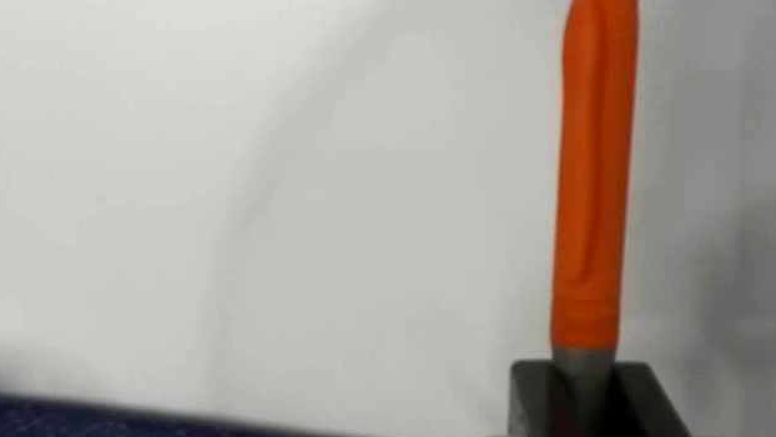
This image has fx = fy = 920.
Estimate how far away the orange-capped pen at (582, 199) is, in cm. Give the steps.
Physical size: about 1.1 cm
Opposite edges: (557, 198), (626, 202)
Apparent size = sqrt((626 - 557)^2 + (202 - 198)^2) = 69 px
Depth = focal length * physical size / apparent size = 920 * 1.1 / 69 = 14.7 cm
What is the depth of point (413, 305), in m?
0.240
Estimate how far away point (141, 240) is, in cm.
24.5
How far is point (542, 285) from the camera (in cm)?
23.3
